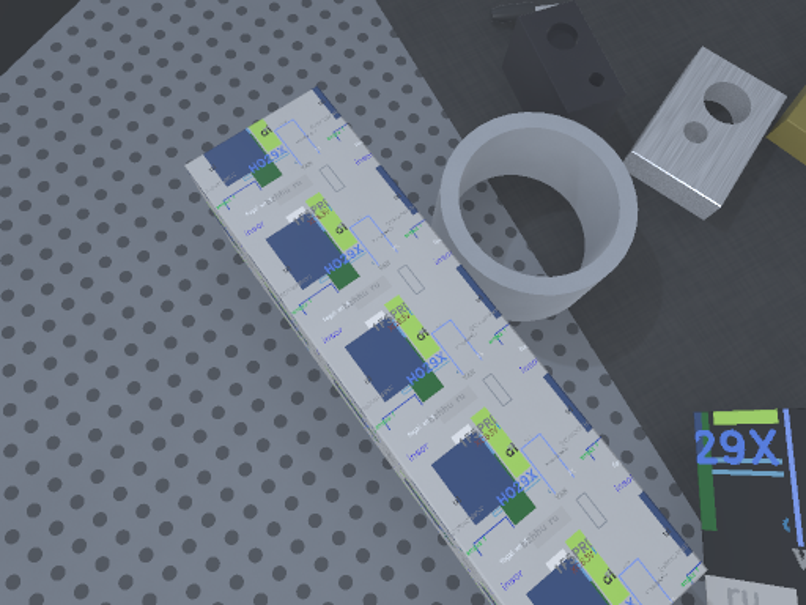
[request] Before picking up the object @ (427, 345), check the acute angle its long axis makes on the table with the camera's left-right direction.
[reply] 53°.
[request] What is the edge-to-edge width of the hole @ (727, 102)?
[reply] 27 mm.
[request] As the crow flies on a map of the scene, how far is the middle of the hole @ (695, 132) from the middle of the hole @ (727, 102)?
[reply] 28 mm.
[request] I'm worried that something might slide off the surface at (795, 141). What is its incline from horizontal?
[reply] 90°.
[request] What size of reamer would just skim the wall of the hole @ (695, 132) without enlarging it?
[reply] 13 mm.
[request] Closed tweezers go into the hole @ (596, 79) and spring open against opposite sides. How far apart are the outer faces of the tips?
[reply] 8 mm.
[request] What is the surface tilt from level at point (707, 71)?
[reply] 0°.
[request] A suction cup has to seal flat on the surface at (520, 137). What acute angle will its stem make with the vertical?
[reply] 90°.
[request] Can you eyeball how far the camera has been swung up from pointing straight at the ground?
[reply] 16°.
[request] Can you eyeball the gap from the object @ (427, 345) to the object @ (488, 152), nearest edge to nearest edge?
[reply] 16 mm.
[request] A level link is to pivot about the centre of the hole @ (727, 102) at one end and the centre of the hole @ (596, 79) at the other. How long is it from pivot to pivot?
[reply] 84 mm.
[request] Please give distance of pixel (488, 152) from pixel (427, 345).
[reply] 127 mm.
